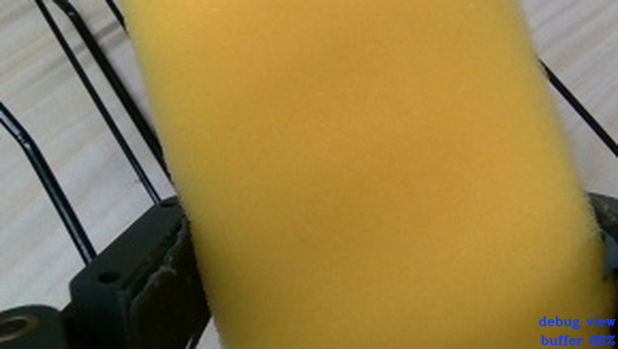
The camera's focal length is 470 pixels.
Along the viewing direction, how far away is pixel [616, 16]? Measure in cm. Approximately 16.2 centimeters.
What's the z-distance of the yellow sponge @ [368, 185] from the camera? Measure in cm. Approximately 7.8 centimeters.
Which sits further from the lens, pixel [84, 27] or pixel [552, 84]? Pixel [84, 27].
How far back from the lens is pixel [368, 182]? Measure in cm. Approximately 7.8 centimeters.
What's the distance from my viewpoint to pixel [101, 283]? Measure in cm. Approximately 6.6 centimeters.
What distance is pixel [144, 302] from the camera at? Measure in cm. Approximately 6.8 centimeters.
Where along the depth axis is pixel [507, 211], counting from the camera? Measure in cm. Approximately 7.6 centimeters.
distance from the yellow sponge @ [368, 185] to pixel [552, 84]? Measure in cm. Approximately 11.6 centimeters.
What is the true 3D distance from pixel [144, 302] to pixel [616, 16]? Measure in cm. Approximately 18.2 centimeters.
